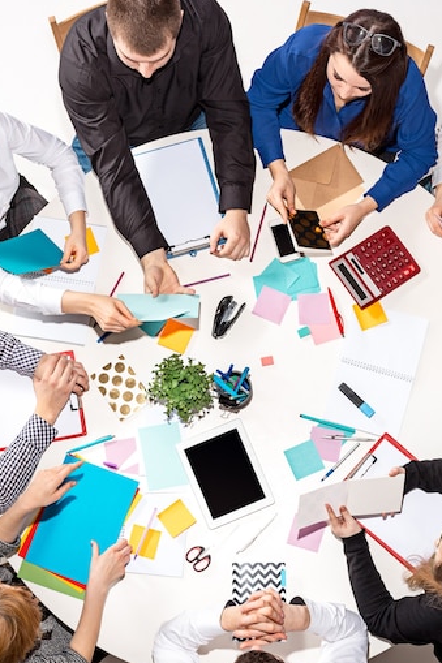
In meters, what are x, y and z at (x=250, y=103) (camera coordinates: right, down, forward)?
(0.10, -0.74, 2.33)

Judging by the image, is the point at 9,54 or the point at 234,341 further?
the point at 9,54

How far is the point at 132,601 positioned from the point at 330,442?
2.18 ft

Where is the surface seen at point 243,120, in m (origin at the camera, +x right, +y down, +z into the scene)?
(0.07, -0.65, 2.21)

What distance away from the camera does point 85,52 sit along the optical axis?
2.06 metres

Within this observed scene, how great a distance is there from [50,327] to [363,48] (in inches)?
45.7

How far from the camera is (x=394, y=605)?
176cm

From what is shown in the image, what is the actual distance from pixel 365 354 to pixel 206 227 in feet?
1.96

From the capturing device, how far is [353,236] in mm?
2089

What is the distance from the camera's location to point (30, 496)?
181 cm

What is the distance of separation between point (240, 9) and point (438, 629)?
9.01 feet

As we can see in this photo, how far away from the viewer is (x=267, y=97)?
2.32m

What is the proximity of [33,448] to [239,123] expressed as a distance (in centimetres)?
115

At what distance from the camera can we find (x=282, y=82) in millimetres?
2286

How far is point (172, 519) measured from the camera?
184 cm

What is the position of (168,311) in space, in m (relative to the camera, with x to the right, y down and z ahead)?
(-0.14, -0.05, 1.91)

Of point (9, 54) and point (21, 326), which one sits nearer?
point (21, 326)

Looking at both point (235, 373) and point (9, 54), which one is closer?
point (235, 373)

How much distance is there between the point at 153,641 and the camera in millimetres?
1773

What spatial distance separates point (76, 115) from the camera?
2.15 meters

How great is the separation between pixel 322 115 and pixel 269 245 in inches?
20.8
